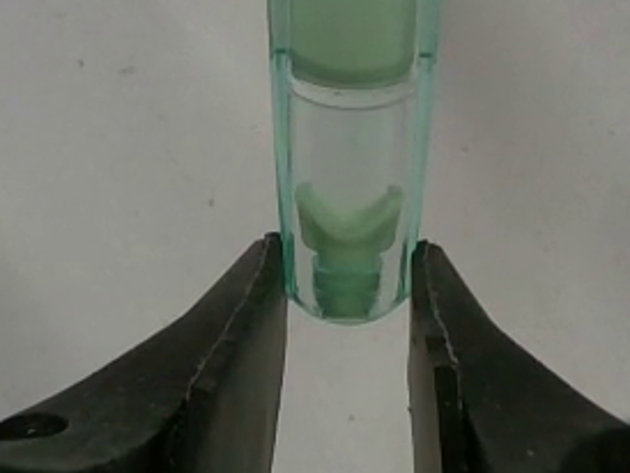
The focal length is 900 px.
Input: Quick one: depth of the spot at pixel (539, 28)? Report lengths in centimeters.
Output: Roughly 36.0 centimeters
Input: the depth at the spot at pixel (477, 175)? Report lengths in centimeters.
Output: Roughly 34.5 centimeters
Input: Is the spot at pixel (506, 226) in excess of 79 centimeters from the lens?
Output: No
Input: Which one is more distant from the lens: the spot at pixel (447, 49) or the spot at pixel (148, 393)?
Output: The spot at pixel (447, 49)
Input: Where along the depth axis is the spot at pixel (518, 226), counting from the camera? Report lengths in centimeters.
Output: Roughly 33.9 centimeters
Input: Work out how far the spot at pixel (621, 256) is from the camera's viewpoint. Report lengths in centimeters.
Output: Roughly 33.3 centimeters
